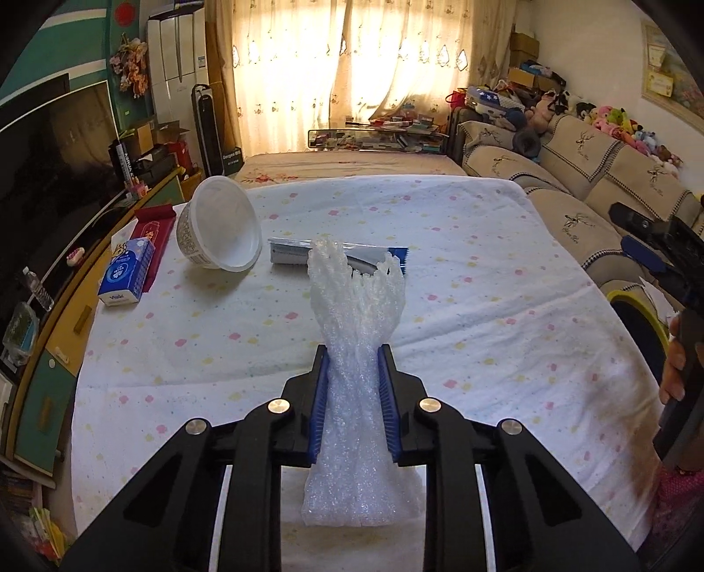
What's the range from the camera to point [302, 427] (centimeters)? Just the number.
6.9
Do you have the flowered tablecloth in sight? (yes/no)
Yes
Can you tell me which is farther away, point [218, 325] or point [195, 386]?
point [218, 325]
